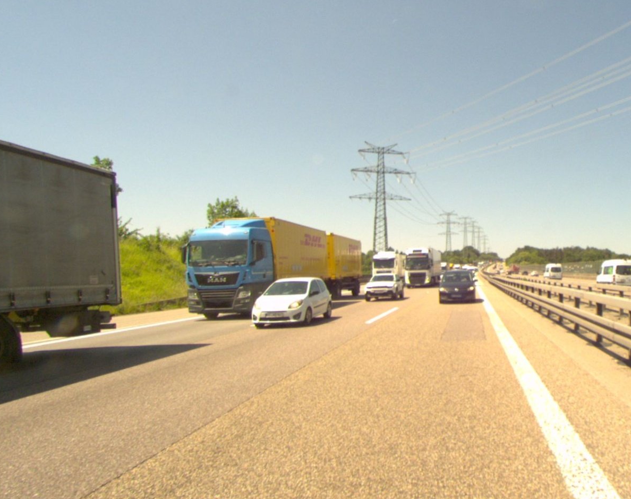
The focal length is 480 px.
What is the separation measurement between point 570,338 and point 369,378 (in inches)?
212

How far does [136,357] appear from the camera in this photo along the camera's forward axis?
1188 cm

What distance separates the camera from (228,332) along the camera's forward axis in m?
15.9

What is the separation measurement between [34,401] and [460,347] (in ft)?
23.1

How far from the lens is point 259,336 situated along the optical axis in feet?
47.6

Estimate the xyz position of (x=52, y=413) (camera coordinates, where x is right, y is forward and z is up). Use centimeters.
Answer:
(-311, 737, -212)

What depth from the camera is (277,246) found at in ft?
69.4

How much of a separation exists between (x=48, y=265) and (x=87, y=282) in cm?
97

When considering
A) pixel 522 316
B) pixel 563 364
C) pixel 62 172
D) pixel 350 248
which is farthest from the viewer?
pixel 350 248

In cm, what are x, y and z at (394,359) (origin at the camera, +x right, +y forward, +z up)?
(154, 907, -209)

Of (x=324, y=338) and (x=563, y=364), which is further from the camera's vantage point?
(x=324, y=338)

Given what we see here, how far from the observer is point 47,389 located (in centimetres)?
907

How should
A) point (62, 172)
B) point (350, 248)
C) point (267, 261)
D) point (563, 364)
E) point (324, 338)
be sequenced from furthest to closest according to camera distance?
point (350, 248) > point (267, 261) > point (324, 338) > point (62, 172) > point (563, 364)

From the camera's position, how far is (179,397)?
7.60 metres

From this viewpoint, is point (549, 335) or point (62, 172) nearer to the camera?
point (549, 335)

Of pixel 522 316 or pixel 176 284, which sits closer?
pixel 522 316

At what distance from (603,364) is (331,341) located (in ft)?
22.0

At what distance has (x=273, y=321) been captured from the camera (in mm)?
15042

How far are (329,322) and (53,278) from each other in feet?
27.2

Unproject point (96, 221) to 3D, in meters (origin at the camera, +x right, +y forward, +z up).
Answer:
(-4.23, 12.11, 0.53)

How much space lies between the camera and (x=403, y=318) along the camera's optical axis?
56.0 feet

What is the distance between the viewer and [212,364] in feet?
33.5

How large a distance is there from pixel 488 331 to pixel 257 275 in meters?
9.71
